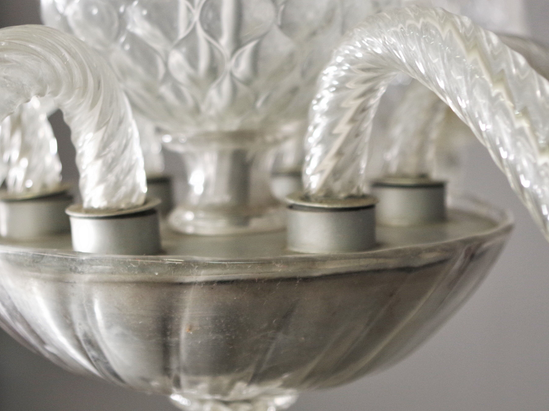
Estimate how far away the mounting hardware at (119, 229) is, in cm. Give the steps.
Edges: (70, 228), (159, 226)
True size: about 3.9 cm
Apparent size = sqrt((159 - 70)^2 + (228 - 226)^2) = 89 px
Focal length: about 1160 px
Distance = focal length * true size / apparent size = 1160 * 3.9 / 89 = 50.8 cm
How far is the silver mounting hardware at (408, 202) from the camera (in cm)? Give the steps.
Edges: (372, 194), (445, 194)
True size: about 3.8 cm
Apparent size = 445 - 372 = 73 px
Distance = focal length * true size / apparent size = 1160 * 3.8 / 73 = 60.4 cm
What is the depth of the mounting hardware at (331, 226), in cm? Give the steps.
Edges: (286, 222), (375, 222)
True size: about 3.9 cm
Apparent size = 375 - 286 = 89 px
Distance = focal length * true size / apparent size = 1160 * 3.9 / 89 = 50.8 cm
